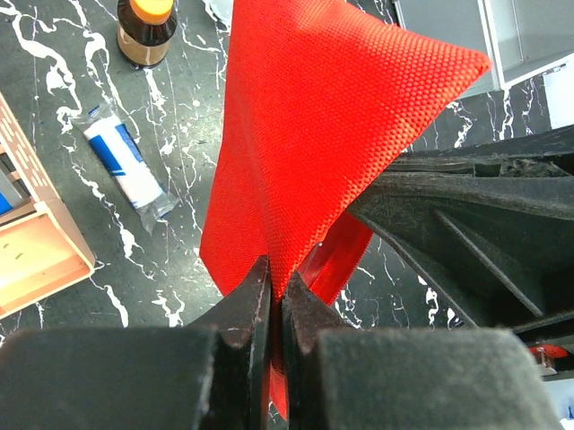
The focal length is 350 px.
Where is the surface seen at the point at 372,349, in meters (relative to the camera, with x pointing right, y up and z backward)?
(0.008, -0.012, -0.032)

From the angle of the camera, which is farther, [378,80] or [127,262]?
[127,262]

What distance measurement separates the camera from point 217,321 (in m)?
0.080

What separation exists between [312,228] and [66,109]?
0.999ft

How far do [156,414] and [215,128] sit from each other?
0.364 m

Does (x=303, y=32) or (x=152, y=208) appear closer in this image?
(x=303, y=32)

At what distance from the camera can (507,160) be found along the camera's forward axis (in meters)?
0.114

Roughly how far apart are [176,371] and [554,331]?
131 millimetres

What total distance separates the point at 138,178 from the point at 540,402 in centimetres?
32.8

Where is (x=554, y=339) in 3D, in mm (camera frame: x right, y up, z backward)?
(89, -40, -113)

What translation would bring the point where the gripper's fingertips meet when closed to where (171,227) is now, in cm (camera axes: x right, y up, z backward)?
(-10.9, 0.8, -21.1)

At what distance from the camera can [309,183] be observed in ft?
0.371

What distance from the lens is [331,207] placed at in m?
0.104

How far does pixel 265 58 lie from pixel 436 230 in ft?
0.303

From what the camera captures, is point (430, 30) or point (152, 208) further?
point (430, 30)

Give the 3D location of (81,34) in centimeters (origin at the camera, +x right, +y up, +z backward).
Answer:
(-17.9, 16.4, -31.1)

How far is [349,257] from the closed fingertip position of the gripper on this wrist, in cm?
4.4

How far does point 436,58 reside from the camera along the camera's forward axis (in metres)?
0.093

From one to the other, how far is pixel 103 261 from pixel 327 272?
0.248 metres

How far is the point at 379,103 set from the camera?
0.101 meters

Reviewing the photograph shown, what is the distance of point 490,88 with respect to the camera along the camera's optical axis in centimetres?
39.2

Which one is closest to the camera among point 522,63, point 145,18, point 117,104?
point 145,18

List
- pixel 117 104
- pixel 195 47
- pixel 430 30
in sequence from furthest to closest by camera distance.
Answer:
pixel 430 30 > pixel 195 47 > pixel 117 104

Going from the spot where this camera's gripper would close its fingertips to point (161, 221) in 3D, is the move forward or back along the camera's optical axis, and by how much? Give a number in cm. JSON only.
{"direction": "forward", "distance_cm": 20.6}

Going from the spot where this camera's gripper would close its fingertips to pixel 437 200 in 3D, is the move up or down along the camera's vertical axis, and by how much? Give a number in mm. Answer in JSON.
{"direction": "up", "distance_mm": 25}

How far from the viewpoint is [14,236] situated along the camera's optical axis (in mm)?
300

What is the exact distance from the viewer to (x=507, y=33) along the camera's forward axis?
54.9cm
